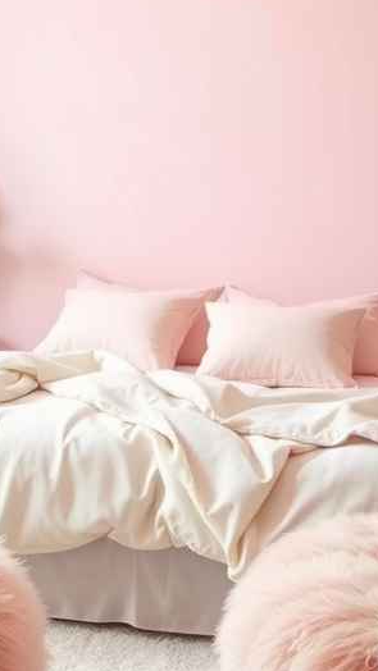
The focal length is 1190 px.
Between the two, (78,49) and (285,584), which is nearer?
(285,584)

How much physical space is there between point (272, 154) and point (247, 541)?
228 centimetres

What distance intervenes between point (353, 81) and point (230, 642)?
2.92m

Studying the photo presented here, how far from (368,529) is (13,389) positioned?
128cm

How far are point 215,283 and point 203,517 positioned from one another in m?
2.14

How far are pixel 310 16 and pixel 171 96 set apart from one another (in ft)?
2.12

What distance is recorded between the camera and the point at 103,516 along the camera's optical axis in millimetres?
2909

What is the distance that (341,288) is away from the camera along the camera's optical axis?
4.69m

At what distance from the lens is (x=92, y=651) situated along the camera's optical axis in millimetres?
2929

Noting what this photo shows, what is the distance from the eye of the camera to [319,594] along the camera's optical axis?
2023mm

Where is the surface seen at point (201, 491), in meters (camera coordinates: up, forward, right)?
(-0.37, 2.82, 0.03)

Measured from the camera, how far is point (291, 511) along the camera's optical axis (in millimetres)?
2788

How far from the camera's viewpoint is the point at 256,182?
15.5 feet

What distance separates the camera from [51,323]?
507 cm

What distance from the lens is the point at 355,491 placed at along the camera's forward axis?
277cm

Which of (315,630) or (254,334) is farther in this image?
(254,334)

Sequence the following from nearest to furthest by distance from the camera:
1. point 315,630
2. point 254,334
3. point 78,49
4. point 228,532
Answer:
point 315,630, point 228,532, point 254,334, point 78,49

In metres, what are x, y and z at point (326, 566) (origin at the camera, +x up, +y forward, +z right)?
(-0.41, 2.12, 0.24)

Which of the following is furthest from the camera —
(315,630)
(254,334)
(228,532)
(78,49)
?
(78,49)

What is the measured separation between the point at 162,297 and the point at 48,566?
164cm

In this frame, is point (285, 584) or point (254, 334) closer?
point (285, 584)

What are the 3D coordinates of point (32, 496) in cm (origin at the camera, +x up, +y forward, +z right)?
(-40, 298, -39)

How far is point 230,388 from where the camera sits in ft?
10.4
